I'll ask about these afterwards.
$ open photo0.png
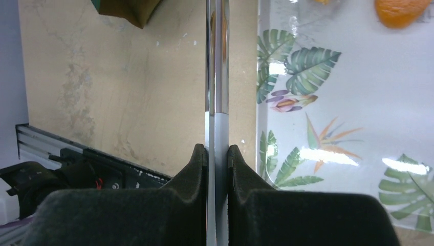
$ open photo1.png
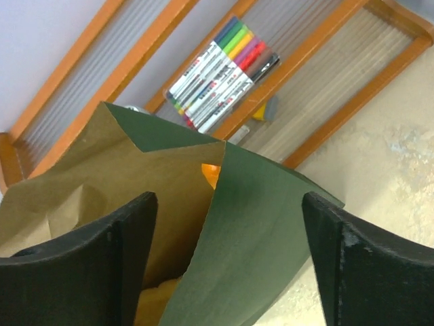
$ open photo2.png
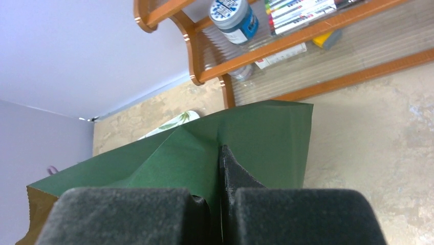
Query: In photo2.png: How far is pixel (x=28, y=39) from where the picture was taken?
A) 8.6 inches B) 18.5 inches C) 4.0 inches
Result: B
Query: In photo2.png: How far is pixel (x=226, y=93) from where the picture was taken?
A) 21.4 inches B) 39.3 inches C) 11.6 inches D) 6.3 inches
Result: A
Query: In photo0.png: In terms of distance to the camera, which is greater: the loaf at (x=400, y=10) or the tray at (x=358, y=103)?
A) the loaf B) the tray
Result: B
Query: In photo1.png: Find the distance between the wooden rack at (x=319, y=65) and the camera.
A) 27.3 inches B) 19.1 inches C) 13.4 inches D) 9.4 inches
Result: B
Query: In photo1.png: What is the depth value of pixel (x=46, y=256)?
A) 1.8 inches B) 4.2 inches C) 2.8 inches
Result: C
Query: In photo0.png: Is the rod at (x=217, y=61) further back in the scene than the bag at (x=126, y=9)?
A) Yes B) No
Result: B
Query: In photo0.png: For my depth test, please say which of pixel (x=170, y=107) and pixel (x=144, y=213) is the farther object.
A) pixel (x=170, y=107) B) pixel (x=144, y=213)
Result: A
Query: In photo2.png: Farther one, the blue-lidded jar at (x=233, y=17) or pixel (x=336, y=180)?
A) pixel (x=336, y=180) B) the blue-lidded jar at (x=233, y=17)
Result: A
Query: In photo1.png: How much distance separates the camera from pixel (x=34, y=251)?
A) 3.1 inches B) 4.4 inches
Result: A
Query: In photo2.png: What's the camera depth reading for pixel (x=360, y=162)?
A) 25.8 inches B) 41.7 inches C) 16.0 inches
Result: C
